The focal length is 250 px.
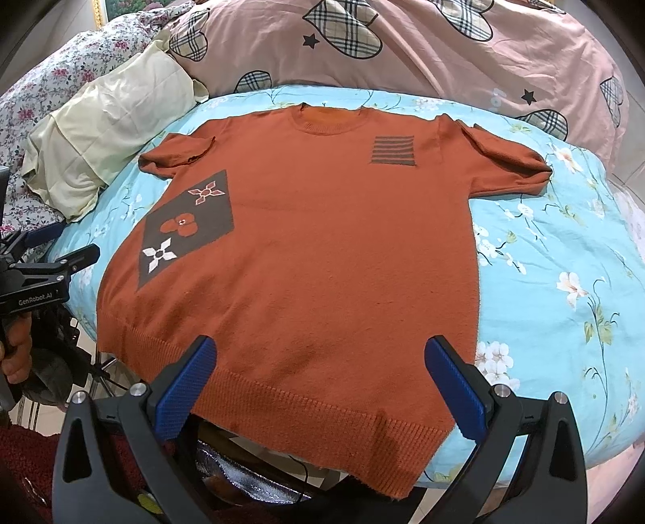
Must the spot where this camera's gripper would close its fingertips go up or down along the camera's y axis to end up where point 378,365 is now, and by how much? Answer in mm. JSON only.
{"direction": "down", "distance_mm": 44}

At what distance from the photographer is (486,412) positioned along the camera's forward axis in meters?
0.05

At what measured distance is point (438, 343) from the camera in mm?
95

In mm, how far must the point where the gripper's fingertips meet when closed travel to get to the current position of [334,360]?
76

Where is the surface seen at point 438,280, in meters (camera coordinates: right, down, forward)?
(0.116, 0.014, 0.224)

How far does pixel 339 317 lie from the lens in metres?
0.21

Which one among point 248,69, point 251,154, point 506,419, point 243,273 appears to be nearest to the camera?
point 506,419

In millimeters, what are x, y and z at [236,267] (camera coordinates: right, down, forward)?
(-89, 1, 252)

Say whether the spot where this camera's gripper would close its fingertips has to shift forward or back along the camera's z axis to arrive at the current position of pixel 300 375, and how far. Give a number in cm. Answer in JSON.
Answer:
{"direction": "forward", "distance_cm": 5.8}

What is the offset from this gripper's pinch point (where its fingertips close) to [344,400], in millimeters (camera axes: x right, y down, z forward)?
(18, 67, 41)

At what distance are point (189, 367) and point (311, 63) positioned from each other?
0.66 meters

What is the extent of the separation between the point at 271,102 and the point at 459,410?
0.65 m

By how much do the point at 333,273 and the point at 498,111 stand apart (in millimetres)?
591

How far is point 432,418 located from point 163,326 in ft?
0.88

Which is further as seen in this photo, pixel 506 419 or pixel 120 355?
pixel 120 355

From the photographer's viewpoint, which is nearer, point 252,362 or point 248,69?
point 252,362

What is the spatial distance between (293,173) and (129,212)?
316mm

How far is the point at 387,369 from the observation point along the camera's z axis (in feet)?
0.60

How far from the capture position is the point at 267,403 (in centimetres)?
17.6

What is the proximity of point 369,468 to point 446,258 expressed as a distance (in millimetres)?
212

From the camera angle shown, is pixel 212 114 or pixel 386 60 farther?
pixel 212 114

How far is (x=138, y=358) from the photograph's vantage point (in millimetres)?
207

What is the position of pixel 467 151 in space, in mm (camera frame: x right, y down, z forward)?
(252, -197, 336)

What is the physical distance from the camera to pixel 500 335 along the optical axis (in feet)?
0.63

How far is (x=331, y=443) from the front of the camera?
153mm

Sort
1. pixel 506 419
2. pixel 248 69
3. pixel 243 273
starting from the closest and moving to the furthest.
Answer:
pixel 506 419 < pixel 243 273 < pixel 248 69

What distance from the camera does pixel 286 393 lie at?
17.9cm
